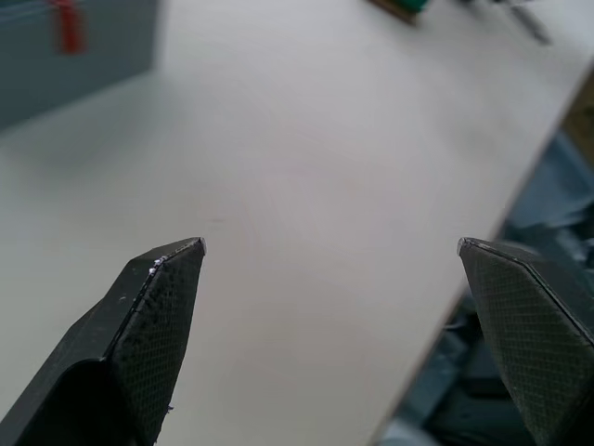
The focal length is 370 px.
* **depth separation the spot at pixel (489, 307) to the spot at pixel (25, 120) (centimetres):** 4.4
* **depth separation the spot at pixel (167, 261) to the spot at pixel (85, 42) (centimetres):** 5.2
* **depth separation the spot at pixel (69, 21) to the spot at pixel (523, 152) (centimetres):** 13.3
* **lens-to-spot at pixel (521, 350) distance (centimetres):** 7.2
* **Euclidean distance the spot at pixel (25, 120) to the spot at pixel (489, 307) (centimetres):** 16.1
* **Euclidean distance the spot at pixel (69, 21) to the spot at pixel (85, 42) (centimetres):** 1.0
